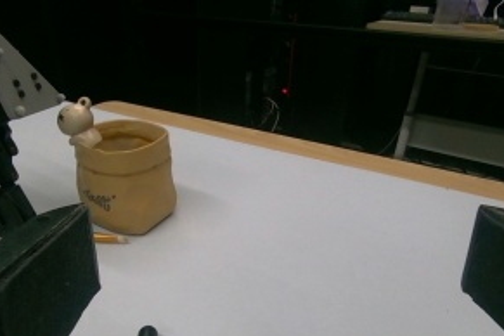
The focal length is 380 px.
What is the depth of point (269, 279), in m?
0.274
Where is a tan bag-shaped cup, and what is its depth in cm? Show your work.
Pixel: (125, 186)
Opposite edges: (76, 183), (171, 171)
Size in pixels = √((171 - 76)² + (183 - 171)²) = 96 px
Real size ≈ 7.8 cm
Distance from the camera = focal length × real size / size in pixels = 380 × 7.8 / 96 = 30.9 cm
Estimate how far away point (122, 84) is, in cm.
156.4
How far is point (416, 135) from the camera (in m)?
1.601
